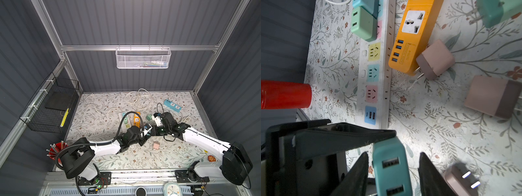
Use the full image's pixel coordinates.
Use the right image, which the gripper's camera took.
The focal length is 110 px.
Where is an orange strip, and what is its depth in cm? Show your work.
Pixel: (412, 33)
Edges: (399, 27), (429, 38)
Span in the image = √((429 − 399)² + (38 − 27)²) = 32 px
Actual span ≈ 5.6 cm
Distance = focal length × actual span ÷ span in the image = 110 × 5.6 ÷ 32 = 19.2 cm
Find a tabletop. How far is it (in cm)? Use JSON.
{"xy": [446, 127], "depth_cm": 18.0}
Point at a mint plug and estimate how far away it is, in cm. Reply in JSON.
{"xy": [362, 24], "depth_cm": 20.1}
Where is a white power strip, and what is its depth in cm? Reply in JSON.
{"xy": [386, 51], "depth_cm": 22.3}
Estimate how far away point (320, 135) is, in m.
0.09
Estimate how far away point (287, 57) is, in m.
0.49
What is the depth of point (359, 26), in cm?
19.6
